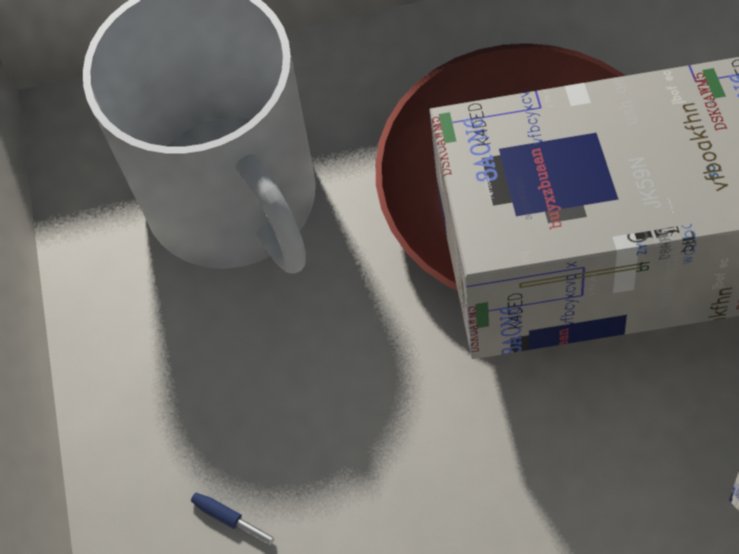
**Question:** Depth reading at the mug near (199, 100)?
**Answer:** 571 mm

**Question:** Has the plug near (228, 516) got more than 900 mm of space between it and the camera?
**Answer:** No

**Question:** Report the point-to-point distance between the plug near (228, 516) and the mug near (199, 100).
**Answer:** 206 mm

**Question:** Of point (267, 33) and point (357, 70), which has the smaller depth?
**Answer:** Point (267, 33)

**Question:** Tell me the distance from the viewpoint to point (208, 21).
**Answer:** 518 mm

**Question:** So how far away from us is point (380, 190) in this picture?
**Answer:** 540 mm

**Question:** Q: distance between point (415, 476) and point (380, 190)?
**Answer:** 134 mm

